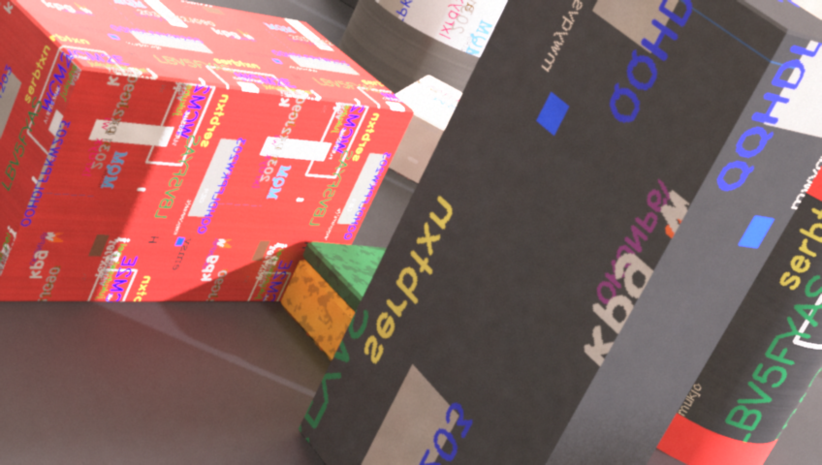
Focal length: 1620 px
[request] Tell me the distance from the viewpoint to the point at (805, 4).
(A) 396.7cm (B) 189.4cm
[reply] (A)
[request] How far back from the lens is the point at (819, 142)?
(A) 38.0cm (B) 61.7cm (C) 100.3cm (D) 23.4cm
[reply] (A)
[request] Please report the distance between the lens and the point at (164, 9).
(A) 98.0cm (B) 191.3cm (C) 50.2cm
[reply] (C)
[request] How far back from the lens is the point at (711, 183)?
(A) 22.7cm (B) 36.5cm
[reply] (B)
